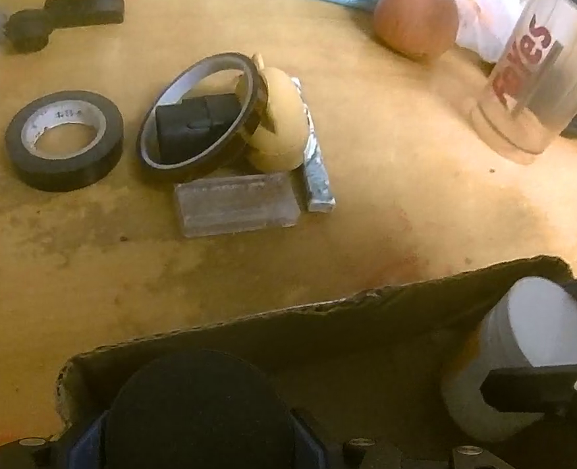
For this image, is the camera closer to pixel x=559, y=278 or not, when compared with pixel x=309, y=295? True or false? true
How far away does pixel x=41, y=139 sit from the point where this was shot? Use a full sentence. The camera is separated from pixel x=41, y=139 by 0.282 m.
Compute the depth of pixel x=133, y=97 in camera coordinates. Use a full sentence. Seen from the camera, pixel x=133, y=97 lies at a depth of 0.320 m.
Camera distance of pixel x=352, y=331? Use a full sentence. The range from the camera to pixel x=352, y=331 is 0.207 m.
Please determine how far apart pixel x=264, y=453 and pixel x=559, y=278 are. Use a full sentence. Between pixel x=264, y=453 and pixel x=559, y=278, the distance is 0.182 m.
What is the distance between the camera and pixel x=264, y=453? Use a full sentence. From the viewpoint of this photo, pixel x=264, y=453 is 0.119 m away.
What depth would a depth sensor at the camera report for pixel x=174, y=89? Use a full sentence. The camera sees pixel x=174, y=89 at a depth of 0.299 m.
Next, the distance between pixel x=41, y=139 and pixel x=309, y=295. Tell me briefly. Straight-line distance, pixel x=41, y=139 to pixel x=309, y=295: 0.194 m.
